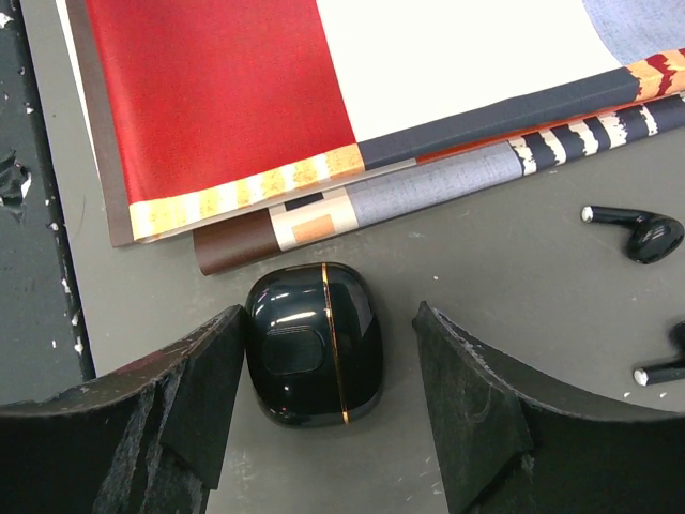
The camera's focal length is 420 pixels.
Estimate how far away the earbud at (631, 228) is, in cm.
15.2
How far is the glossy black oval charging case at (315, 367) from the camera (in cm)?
13.5
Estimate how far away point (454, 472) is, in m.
0.106
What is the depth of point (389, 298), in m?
0.153
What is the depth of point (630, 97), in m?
0.143
